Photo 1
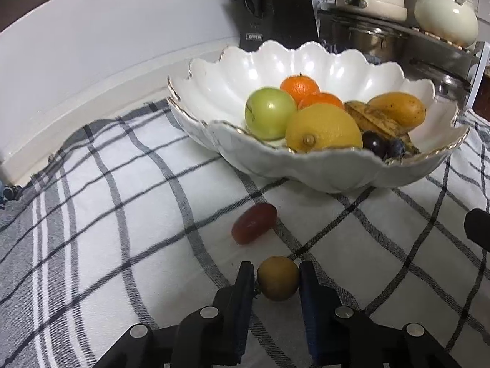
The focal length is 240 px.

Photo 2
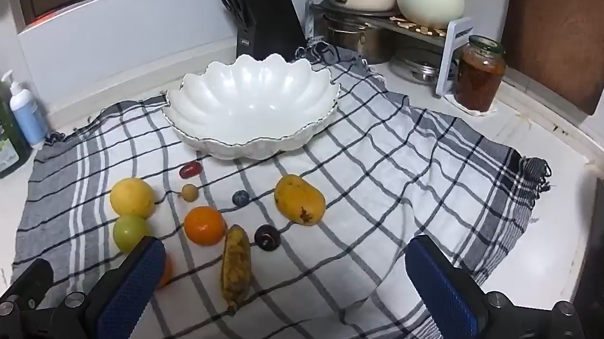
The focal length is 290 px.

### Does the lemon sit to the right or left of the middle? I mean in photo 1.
right

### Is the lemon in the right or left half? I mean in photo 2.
left

